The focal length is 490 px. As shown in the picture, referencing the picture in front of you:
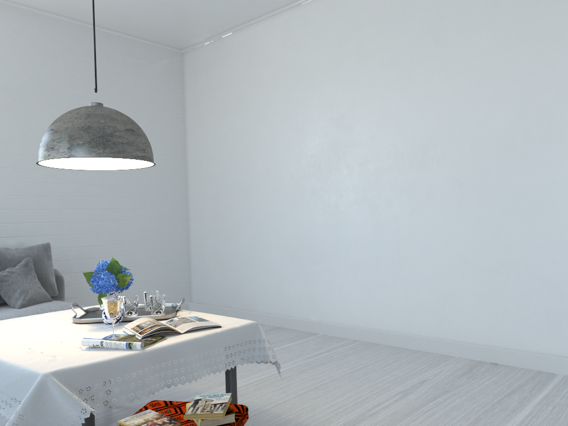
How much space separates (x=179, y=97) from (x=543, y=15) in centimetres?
464

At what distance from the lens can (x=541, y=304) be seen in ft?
12.8

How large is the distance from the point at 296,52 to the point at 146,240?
9.97ft

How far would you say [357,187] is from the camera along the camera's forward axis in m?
5.03

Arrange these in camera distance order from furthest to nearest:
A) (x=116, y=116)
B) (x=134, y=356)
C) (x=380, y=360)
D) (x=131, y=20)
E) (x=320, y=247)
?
(x=131, y=20), (x=320, y=247), (x=380, y=360), (x=116, y=116), (x=134, y=356)

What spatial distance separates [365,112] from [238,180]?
1.99m

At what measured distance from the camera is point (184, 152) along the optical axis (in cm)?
694

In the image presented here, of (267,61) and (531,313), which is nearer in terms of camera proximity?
(531,313)

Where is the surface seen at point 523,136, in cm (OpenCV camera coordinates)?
(193, -69, 395)

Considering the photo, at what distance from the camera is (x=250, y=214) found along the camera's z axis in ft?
20.0

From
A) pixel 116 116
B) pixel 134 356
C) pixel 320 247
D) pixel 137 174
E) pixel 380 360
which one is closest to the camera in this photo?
pixel 134 356

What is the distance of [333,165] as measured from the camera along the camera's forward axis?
5.22 metres

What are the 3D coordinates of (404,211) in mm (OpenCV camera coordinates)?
(1148, -98, 4680)

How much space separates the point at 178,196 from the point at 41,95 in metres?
2.12

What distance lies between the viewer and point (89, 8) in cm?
547

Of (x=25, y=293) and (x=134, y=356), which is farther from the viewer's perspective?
(x=25, y=293)

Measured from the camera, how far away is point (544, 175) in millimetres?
3860

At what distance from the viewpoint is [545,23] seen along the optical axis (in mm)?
3829

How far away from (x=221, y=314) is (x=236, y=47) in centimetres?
344

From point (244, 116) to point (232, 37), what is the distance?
1.03 meters

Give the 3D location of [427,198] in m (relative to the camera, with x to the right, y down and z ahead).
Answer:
(1.32, -0.22, 4.52)

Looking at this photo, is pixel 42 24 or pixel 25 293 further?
pixel 42 24

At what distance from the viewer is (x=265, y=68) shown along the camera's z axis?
585 cm
